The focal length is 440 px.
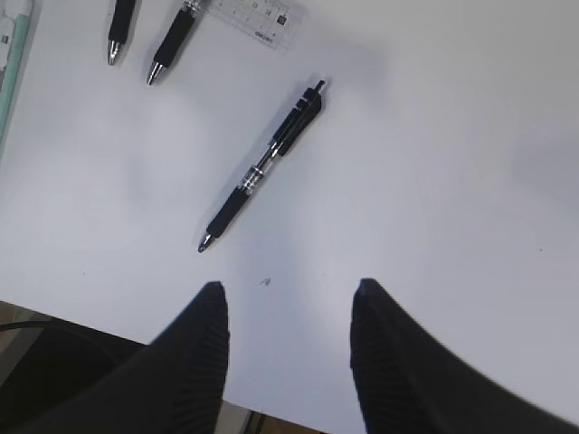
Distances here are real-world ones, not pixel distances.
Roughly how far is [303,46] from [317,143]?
0.218 feet

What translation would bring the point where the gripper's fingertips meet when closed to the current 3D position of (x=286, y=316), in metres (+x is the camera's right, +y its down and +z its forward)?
(-0.002, 0.061, 0.206)

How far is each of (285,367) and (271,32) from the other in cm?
23.9

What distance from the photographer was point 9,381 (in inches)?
20.75

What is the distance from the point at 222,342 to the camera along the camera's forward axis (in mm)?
107

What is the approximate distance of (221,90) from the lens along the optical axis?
31.1 cm

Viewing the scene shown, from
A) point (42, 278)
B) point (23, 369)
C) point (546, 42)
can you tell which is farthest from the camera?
point (23, 369)

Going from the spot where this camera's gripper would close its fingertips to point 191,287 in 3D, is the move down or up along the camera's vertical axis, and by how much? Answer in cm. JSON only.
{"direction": "down", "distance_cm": 3.9}

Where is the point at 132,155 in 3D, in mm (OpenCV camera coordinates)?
(-113, -31, 318)

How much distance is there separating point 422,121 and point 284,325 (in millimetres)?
176

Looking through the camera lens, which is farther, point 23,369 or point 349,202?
point 23,369

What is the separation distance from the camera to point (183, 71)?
0.310 m

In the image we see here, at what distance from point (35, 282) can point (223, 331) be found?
0.281 metres

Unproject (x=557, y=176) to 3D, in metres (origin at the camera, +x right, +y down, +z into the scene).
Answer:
(0.184, -0.016, 0.309)

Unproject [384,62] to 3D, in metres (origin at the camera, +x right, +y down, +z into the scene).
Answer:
(0.064, -0.094, 0.305)

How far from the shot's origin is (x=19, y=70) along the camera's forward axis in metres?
0.314

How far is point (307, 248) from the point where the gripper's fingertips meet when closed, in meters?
0.200

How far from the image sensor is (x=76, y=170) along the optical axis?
1.051 feet

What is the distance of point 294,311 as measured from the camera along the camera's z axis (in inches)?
12.84

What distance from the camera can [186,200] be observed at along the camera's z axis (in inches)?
12.59

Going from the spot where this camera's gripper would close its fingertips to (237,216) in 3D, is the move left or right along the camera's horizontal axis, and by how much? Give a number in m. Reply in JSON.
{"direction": "left", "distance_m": 0.038}

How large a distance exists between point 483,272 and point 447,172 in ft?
0.252

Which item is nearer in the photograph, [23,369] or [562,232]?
[562,232]

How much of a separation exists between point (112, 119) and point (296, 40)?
0.140m

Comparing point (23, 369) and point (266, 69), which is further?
point (23, 369)

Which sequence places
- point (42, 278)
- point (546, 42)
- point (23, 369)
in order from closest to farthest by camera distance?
1. point (546, 42)
2. point (42, 278)
3. point (23, 369)

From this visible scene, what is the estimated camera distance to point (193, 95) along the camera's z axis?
1.022ft
